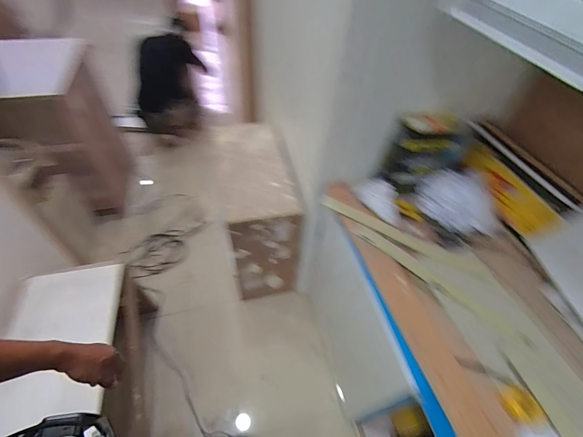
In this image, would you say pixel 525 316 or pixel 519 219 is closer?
pixel 525 316

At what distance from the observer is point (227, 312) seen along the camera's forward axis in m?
1.584

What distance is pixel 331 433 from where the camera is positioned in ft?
4.047

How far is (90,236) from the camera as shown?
168.0 centimetres

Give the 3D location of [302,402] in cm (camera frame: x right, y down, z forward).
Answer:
(5.0, 81.9, 131.8)

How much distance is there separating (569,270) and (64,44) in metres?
2.449

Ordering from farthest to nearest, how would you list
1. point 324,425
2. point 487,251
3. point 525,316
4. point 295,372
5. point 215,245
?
point 215,245 → point 295,372 → point 324,425 → point 487,251 → point 525,316

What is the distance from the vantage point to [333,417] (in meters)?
1.262

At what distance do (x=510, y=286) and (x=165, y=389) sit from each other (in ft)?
4.594

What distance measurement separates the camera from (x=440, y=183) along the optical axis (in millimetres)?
924

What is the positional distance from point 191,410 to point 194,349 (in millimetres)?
264

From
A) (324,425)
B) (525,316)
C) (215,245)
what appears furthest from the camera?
(215,245)

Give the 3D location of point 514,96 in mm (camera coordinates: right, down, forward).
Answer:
(636, -348, 845)

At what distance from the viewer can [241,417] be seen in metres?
1.306

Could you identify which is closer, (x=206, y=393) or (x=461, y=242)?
(x=461, y=242)

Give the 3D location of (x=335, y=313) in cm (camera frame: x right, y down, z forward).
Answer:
(22.2, 47.7, 149.4)

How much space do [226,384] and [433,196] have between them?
1.213 m

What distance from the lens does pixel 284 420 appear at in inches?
50.90

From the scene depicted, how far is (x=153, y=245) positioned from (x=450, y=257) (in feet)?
5.156

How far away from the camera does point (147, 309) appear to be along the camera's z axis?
1.524 m

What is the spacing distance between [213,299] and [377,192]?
1097 mm

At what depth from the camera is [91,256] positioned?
5.295 feet
